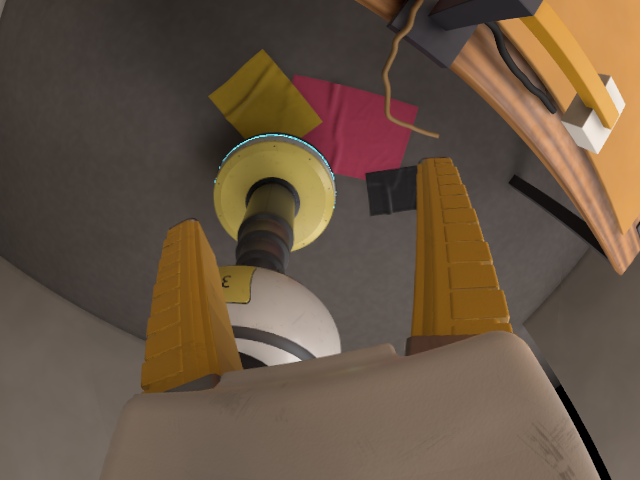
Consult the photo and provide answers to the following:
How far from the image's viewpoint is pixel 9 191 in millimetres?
1197

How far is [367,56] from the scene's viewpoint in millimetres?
1080

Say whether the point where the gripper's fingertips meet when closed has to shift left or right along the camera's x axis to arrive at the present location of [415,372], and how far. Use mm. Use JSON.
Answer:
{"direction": "right", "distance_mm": 21}

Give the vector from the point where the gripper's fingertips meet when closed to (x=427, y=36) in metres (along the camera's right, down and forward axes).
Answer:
(0.175, -0.304, 0.226)

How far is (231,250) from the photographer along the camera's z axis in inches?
58.95

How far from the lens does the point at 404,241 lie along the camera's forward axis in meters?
1.527

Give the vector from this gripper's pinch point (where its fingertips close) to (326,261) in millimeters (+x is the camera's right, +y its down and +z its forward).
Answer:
(39, 126, 1393)

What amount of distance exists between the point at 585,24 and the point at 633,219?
61.2cm

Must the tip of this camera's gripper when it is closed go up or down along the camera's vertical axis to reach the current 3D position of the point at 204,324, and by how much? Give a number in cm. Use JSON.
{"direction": "down", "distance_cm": 4.3}

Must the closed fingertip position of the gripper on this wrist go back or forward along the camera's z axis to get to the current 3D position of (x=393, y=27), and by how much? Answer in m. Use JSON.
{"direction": "forward", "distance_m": 0.224}

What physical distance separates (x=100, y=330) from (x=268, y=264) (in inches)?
69.01

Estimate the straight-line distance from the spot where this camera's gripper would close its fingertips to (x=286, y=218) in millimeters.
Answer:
710

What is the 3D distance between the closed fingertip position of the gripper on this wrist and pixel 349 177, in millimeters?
1212

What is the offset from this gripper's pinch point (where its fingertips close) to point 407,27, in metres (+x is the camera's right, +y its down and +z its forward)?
(0.138, -0.303, 0.208)

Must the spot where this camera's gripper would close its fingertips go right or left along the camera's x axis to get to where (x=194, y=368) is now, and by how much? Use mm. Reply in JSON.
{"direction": "left", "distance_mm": 26}

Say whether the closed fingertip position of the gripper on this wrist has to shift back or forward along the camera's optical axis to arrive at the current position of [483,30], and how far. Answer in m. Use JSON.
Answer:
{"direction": "forward", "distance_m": 0.231}

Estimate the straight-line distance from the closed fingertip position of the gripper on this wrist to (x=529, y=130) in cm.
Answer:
57.1

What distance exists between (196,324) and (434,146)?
1394mm

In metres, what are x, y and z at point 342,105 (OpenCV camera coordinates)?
(0.092, -0.547, 1.173)

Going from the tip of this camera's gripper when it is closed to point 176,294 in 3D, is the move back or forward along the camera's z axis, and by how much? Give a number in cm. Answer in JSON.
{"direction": "back", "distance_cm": 6.9}
